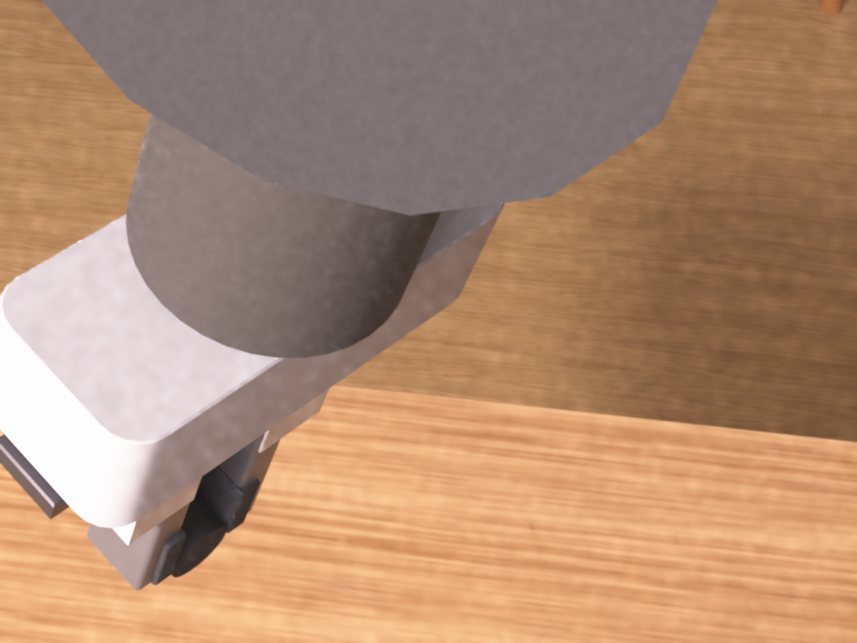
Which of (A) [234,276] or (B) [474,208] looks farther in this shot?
(B) [474,208]

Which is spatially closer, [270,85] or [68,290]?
[270,85]

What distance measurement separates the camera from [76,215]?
2149 mm

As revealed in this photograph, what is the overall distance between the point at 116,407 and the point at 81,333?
0.71 inches

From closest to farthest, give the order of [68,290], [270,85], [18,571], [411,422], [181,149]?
[270,85]
[181,149]
[68,290]
[18,571]
[411,422]

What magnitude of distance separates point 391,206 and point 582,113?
0.127 feet

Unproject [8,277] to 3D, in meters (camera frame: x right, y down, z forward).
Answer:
(-0.426, -0.045, 2.085)

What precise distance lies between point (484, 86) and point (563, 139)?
1.4cm

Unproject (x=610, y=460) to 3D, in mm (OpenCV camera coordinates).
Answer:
(82, 63, 930)

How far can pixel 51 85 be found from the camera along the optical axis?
2295 mm

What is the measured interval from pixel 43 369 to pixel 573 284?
5.582ft

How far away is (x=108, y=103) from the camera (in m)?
2.274

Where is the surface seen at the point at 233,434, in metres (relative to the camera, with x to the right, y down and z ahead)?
(-0.041, 0.024, 0.428)

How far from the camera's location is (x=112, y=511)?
415 millimetres

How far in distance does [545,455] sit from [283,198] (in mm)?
574

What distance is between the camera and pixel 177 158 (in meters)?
0.381

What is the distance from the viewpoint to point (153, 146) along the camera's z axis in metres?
0.391

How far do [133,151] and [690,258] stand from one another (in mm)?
610

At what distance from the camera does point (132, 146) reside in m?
2.224

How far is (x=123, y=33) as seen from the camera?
0.306 metres

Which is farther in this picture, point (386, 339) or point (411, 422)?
point (411, 422)

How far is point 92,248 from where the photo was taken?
41.7 cm

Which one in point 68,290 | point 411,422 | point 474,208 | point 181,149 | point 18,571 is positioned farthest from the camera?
point 411,422
